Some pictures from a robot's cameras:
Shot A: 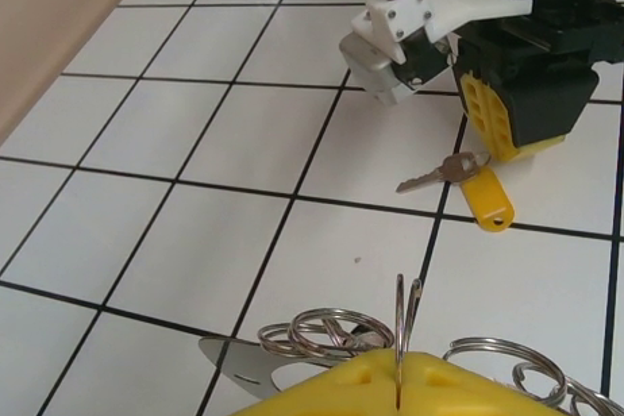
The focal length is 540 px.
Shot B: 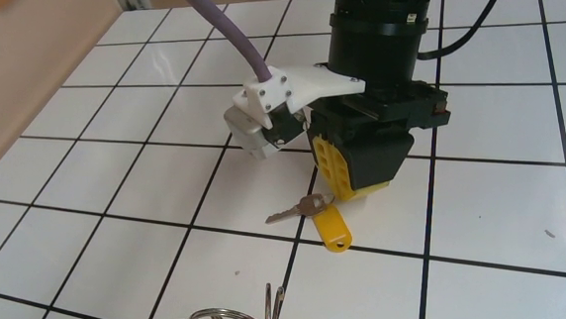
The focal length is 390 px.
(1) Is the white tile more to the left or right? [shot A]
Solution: Left.
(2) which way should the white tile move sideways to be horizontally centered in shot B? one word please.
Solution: Right.
